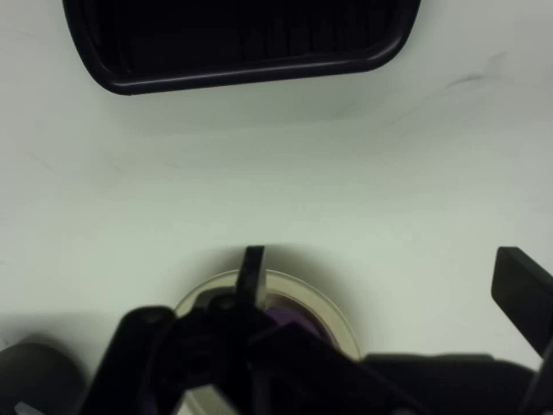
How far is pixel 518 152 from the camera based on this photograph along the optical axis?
0.976 ft

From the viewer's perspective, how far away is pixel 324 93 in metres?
0.317

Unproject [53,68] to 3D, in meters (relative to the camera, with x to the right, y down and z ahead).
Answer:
(-0.181, -0.113, 0.353)

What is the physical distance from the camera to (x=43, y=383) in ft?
1.144

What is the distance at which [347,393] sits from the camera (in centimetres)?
7.5

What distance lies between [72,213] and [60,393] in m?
0.149

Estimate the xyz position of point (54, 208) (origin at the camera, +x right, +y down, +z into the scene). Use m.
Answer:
(-0.191, 0.001, 0.374)

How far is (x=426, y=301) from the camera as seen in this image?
0.327 meters

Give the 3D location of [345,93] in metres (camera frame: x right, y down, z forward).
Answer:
(0.052, -0.085, 0.314)

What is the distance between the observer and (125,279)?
1.221 feet

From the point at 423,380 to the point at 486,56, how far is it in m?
0.276

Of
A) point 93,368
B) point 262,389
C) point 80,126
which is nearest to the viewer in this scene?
point 262,389

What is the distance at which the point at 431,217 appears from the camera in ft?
1.037

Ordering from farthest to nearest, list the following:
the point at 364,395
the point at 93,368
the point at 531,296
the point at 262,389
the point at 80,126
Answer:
1. the point at 93,368
2. the point at 80,126
3. the point at 531,296
4. the point at 262,389
5. the point at 364,395

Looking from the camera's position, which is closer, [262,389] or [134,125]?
[262,389]

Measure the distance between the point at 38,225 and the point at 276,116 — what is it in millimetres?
231

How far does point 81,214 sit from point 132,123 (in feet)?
0.303

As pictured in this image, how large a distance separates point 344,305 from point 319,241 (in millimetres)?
57

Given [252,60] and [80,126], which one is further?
[80,126]

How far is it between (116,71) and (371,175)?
0.207m

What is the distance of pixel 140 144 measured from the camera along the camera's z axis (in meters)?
0.351

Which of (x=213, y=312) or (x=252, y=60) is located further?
(x=252, y=60)

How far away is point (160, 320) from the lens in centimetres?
10.8
